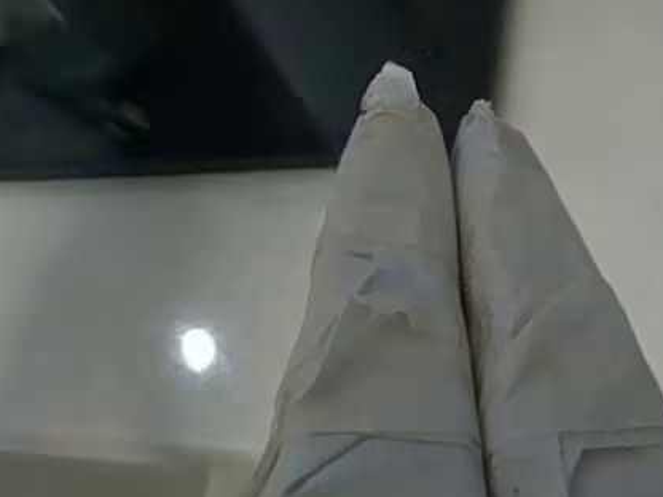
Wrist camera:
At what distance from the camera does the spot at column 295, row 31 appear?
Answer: 59.6 cm
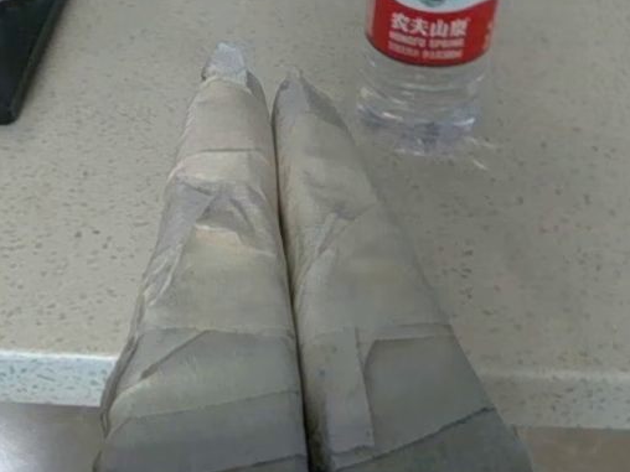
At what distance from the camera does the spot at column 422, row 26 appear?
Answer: 37.0 cm
